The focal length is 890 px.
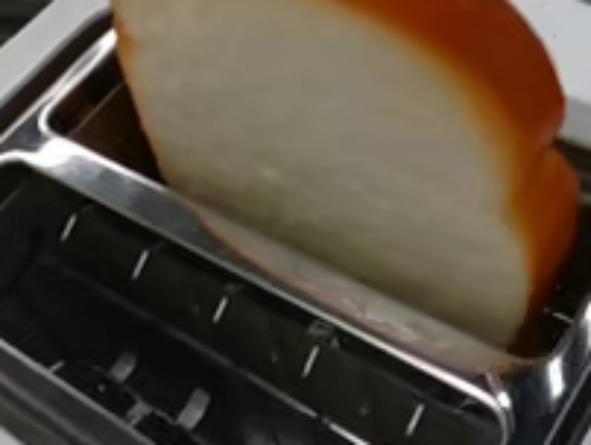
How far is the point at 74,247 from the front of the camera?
24.2cm

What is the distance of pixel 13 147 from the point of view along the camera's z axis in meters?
0.231

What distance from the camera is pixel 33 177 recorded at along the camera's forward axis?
0.751ft

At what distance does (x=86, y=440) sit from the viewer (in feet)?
0.584

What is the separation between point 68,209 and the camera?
0.761 feet
